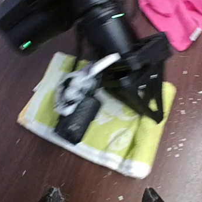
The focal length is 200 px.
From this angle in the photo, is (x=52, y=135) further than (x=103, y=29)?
Yes

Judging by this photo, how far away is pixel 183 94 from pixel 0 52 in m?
0.34

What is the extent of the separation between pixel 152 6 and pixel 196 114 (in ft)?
0.76

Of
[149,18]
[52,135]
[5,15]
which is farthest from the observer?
[149,18]

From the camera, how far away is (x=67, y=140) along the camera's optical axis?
0.569 ft

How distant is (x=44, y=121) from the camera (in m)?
0.25

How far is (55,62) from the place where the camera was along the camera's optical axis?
0.926ft

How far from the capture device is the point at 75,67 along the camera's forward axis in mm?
274

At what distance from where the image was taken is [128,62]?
16.7 centimetres

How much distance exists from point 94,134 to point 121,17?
0.14 meters

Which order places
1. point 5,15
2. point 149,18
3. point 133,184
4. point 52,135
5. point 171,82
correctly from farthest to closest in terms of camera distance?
point 149,18
point 171,82
point 52,135
point 133,184
point 5,15

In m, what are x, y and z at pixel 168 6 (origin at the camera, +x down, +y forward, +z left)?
(-0.187, 0.342, -0.134)

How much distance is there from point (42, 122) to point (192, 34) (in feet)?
0.92

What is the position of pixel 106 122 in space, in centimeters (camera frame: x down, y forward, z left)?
(2.8, 24.9, -0.7)

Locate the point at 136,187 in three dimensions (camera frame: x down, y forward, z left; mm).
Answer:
(105, 220, -43)

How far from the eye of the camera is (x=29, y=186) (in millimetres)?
230

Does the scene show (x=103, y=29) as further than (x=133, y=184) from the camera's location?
No

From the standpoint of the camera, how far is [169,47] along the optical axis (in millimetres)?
190

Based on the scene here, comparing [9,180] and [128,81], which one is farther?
[9,180]

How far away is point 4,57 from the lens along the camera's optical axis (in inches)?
13.36

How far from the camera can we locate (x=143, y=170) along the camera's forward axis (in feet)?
0.68

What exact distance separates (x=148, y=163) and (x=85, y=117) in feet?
0.31

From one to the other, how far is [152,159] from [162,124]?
4.7 cm
